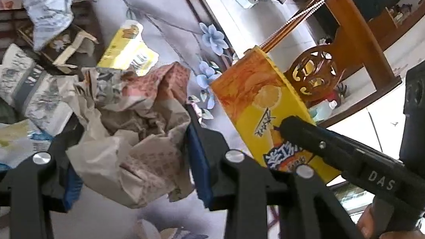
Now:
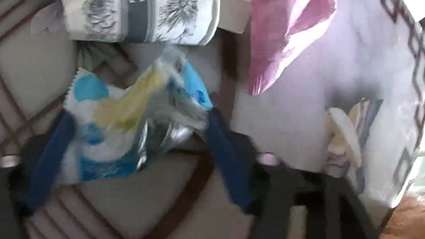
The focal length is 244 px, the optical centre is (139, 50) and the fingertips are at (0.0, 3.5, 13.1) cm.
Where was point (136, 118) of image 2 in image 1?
[10, 142]
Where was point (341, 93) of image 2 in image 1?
[159, 215]
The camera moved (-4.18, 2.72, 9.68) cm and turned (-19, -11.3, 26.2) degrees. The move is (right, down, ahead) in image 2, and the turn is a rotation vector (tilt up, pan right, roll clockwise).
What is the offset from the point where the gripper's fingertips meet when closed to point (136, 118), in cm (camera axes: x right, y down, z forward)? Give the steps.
Same point in image 1: (10, 142)
Lens distortion: too large to triangulate
Depth by eye ~ 10.8 cm
Right of the camera = (x - centre x) * depth / focal length = (136 - 139) * 10.8 / 244 = -0.1 cm
Down from the camera = (y - centre y) * depth / focal length = (118 - 50) * 10.8 / 244 = 3.0 cm
Offset = (right, down, depth) - fingertips = (-0.1, 3.0, 10.8) - (0.0, 3.5, 13.1) = (-0.1, -0.5, -2.3) cm
Between the fingers? yes
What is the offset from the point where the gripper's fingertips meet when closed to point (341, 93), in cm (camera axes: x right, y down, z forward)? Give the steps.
Same point in image 1: (159, 215)
Lens distortion: too large to triangulate
Depth by eye ~ 14.6 cm
Right of the camera ~ 16.6 cm
Down from the camera ~ 3.6 cm
Offset = (right, down, depth) - fingertips = (16.6, 3.6, 14.6) - (0.0, 3.5, 13.1) = (16.6, 0.1, 1.5) cm
Between the fingers? no
